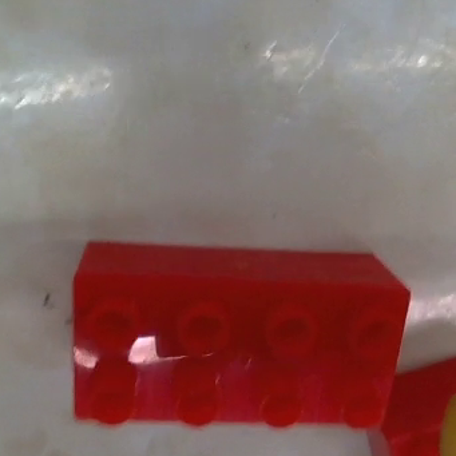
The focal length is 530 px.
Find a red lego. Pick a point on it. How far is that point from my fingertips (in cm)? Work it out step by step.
Where the fingertips would meet: at (208, 418), depth ~ 9.4 cm
Red lego: at (195, 336), depth ~ 9.7 cm
Ahead = object depth - fingertip depth = 9.7 - 9.4 = 0.3 cm
Right of the fingertips ~ -0.2 cm
Down from the fingertips ~ -1.4 cm
Total distance = sqrt(ahead**2 + right**2 + down**2) = sqrt(0.3**2 + (-0.2)**2 + (-1.4)**2) = 1.4 cm
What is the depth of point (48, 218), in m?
0.11
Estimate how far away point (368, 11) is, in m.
0.10
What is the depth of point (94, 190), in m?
0.11
